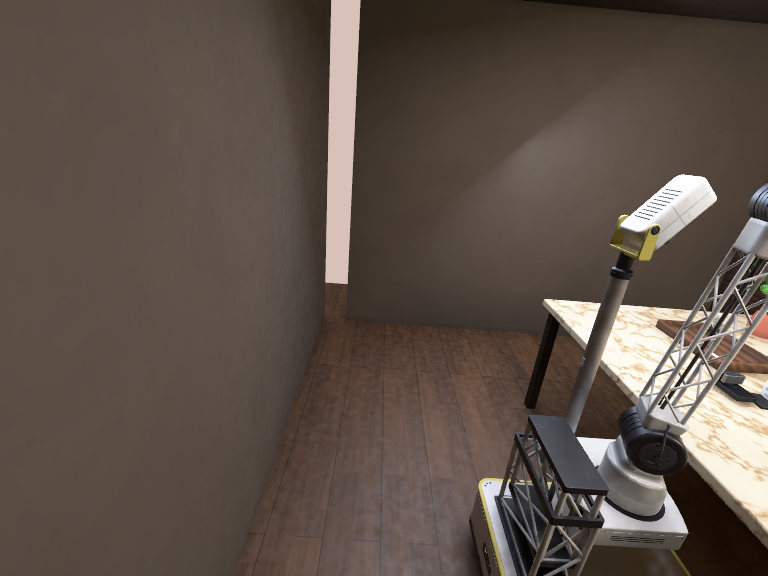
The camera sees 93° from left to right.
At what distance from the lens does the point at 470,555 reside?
1.503m

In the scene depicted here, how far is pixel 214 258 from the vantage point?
100.8cm

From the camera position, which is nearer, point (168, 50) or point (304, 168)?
point (168, 50)

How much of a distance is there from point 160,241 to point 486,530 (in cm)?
142.9

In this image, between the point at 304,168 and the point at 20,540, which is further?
the point at 304,168

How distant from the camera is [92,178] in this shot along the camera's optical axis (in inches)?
22.26

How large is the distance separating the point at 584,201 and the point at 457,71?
1.396m

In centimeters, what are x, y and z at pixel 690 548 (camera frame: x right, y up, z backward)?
(134.0, -113.9, -160.5)

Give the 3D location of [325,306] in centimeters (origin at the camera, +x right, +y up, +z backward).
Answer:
(-56.4, -17.8, -353.6)

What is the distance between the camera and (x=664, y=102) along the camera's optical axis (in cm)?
263.3

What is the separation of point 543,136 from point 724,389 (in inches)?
79.16

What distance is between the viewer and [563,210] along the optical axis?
2932 millimetres

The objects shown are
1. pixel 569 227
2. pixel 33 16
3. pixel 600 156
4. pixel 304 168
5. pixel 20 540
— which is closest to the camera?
pixel 33 16

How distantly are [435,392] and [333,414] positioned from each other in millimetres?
702

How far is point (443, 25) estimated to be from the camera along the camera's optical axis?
247.0 cm

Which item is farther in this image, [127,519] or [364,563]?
[364,563]

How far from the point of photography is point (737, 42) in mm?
2491

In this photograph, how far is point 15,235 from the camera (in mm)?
453

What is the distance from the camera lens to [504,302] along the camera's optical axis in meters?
3.242

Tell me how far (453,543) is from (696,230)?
10.113 feet

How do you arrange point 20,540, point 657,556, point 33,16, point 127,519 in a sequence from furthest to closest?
point 657,556 → point 127,519 → point 20,540 → point 33,16

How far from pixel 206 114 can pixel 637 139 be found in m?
3.029

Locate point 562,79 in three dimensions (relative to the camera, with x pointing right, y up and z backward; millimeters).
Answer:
(1257, 1468, -2584)
